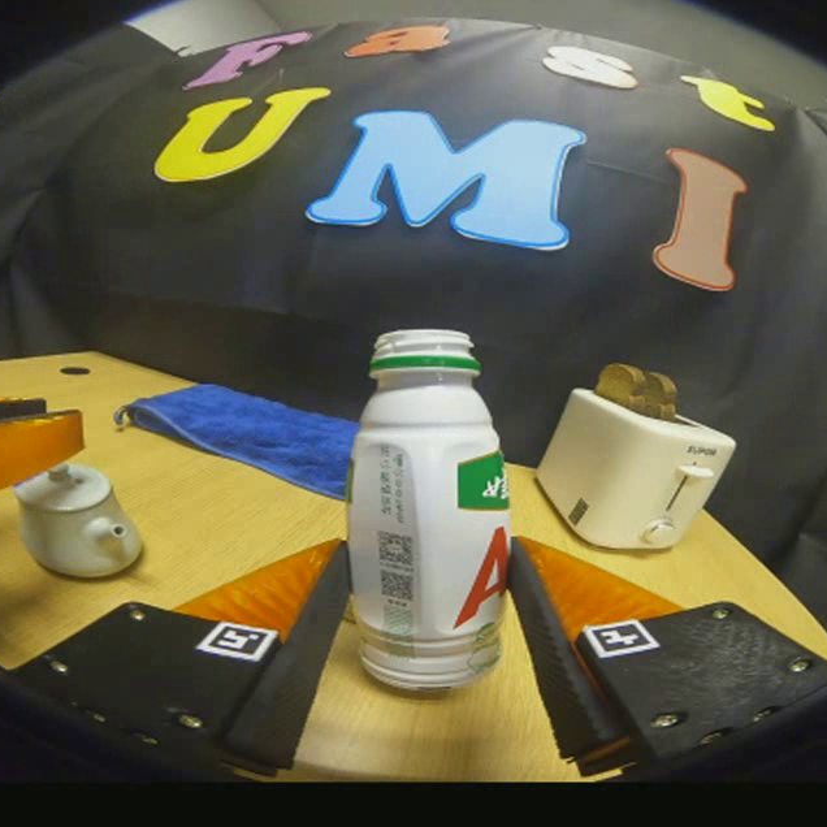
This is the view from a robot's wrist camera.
Q1. Which way, left or right in the image, would the white toaster @ (x=628, y=467) be shoved if the bottle @ (x=427, y=460) were pushed straight into it?
A1. right

Q2. On a mirror-reversed display of this view, which side of the bottle @ (x=427, y=460) would the white toaster @ (x=628, y=467) show up on, left or right?
A2. left

Q3. If the gripper always grabs whichever remaining object is closest to the camera, would it grab the bottle @ (x=427, y=460) later than the white toaster @ (x=628, y=467)?
A3. no

Q4. Suppose a cable pulls the bottle @ (x=427, y=460) and the white toaster @ (x=628, y=467) toward the lens at the same speed. Does the bottle @ (x=427, y=460) arrive first?
A4. yes

